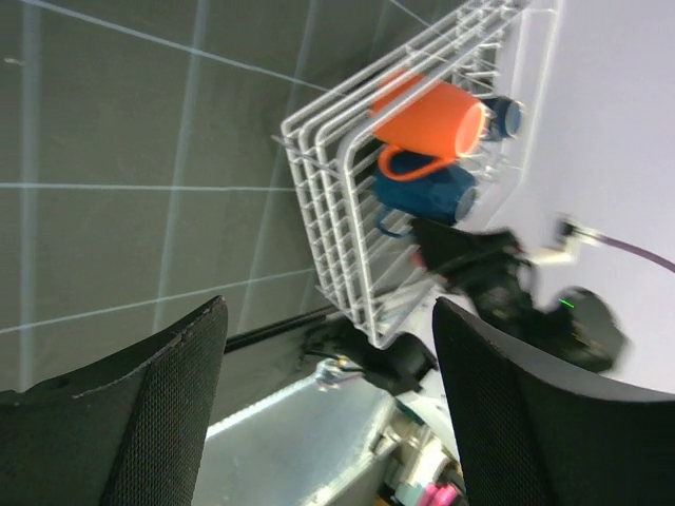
- Please report the distance between the lens and the point at x=177, y=144. (Unit: inches)
= 13.1
- Please report the distance between the lens and the point at x=78, y=456. (Unit: inches)
= 2.4
- Please report the distance between the lens and the point at x=399, y=324. (Unit: inches)
= 21.7
- Please report the distance between the lens and the point at x=128, y=79. (Unit: inches)
= 11.2
- Please report the distance between the lens and the point at x=466, y=138. (Unit: inches)
= 16.8
